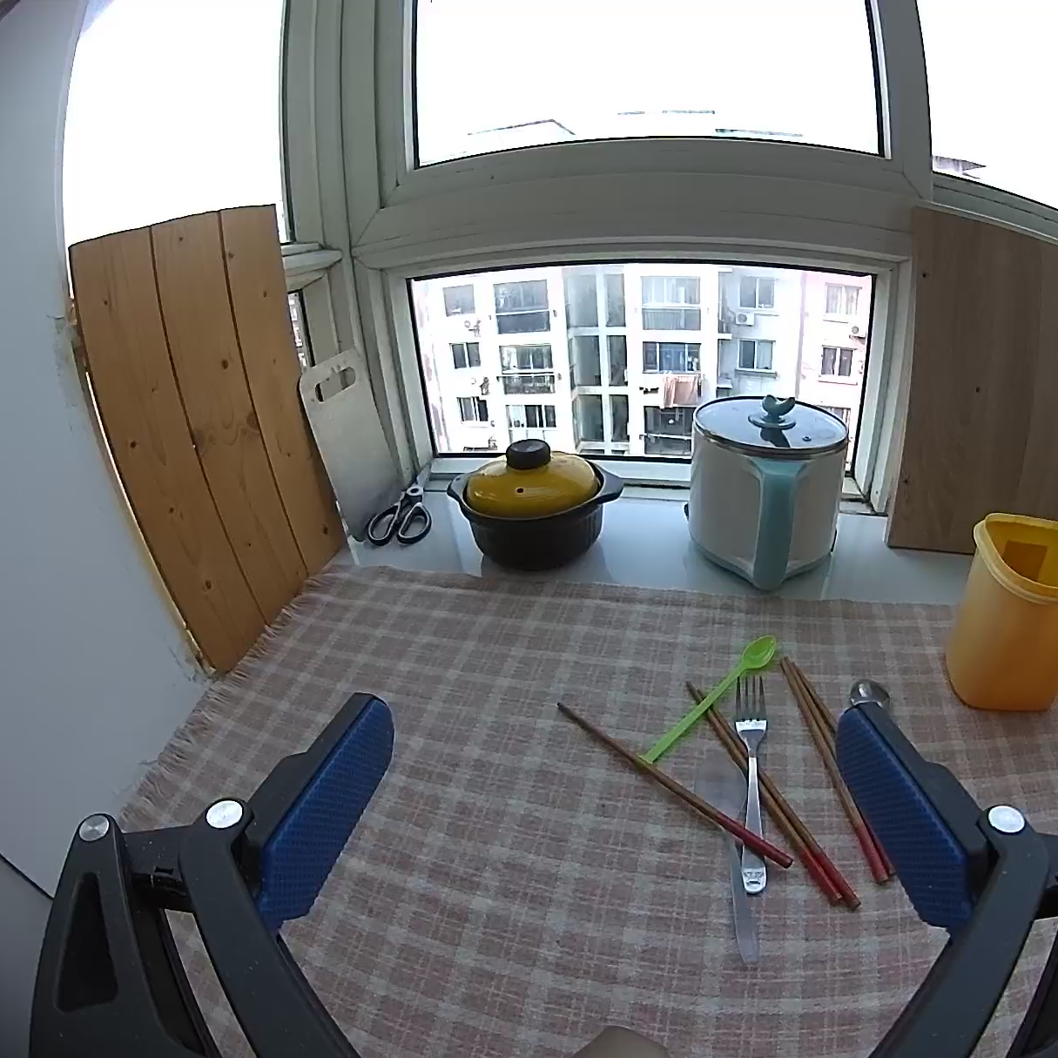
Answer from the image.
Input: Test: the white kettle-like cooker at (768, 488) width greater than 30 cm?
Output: No.
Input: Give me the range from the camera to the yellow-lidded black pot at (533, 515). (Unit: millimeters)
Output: That's 538 mm.
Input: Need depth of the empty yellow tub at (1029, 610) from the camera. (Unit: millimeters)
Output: The empty yellow tub at (1029, 610) sits about 304 mm away.
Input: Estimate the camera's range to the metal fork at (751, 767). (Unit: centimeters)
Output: 35.3 cm or so.
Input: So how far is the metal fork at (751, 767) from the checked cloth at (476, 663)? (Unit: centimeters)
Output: The distance is about 25.3 cm.
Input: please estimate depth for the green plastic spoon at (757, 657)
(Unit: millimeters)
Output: About 450 mm.
